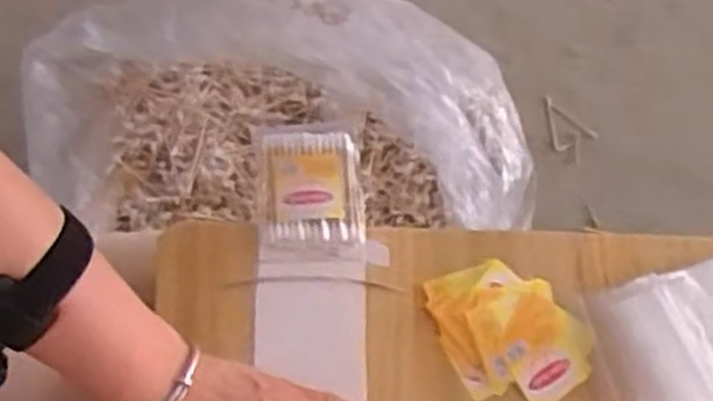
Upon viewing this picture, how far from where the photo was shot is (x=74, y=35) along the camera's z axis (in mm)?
982

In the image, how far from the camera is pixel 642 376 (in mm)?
502

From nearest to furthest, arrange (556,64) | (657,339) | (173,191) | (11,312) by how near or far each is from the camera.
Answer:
(11,312)
(657,339)
(173,191)
(556,64)

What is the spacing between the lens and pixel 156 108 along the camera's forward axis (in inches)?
37.84

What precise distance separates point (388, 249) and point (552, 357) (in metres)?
0.108

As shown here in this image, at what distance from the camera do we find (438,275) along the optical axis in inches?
20.84

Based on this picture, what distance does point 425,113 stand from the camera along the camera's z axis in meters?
0.901

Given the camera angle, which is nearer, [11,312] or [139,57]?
[11,312]

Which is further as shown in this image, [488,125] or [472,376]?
[488,125]

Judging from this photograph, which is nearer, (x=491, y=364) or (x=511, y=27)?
(x=491, y=364)

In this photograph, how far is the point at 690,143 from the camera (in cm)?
112.9

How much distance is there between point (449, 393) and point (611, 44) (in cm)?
75.0

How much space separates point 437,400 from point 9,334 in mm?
227

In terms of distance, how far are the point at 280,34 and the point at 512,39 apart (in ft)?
1.144

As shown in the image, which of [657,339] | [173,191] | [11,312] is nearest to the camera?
[11,312]

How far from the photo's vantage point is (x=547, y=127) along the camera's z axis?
111.1cm

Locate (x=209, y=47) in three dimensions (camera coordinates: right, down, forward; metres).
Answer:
(-0.155, -0.161, 0.967)

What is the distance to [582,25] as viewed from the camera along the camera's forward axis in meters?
1.164

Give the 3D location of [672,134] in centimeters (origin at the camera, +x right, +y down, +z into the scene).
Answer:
(37.7, -7.9, 113.1)

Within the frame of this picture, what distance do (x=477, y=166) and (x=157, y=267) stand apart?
0.444m

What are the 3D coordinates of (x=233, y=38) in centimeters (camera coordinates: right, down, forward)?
(-12.8, -16.9, 95.9)

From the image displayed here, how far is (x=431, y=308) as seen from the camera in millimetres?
519

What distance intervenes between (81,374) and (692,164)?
2.879ft
